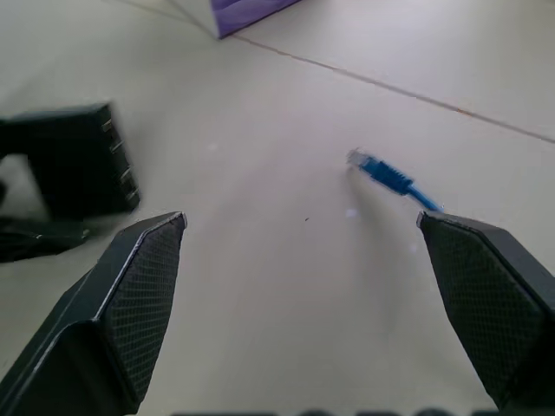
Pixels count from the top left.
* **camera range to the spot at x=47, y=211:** 7 inches.
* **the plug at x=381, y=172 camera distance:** 7 inches.
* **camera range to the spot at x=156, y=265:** 3 inches.
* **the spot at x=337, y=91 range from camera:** 9 inches.
